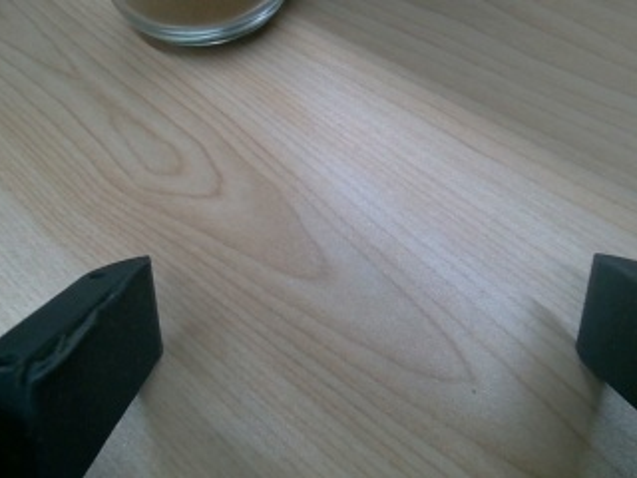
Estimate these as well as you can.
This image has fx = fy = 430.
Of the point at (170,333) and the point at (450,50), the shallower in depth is the point at (170,333).
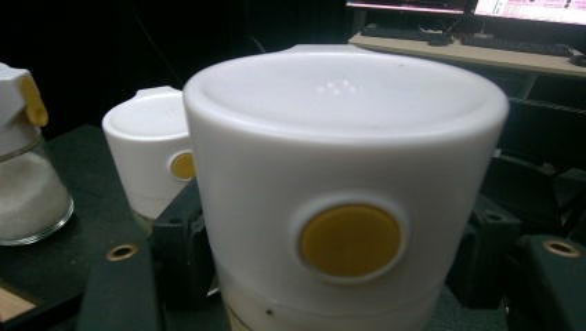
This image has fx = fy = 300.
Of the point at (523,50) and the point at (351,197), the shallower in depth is the point at (351,197).
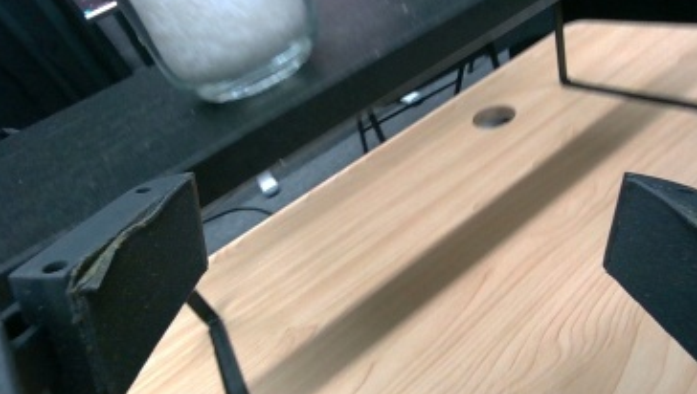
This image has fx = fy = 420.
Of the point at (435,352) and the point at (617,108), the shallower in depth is the point at (435,352).
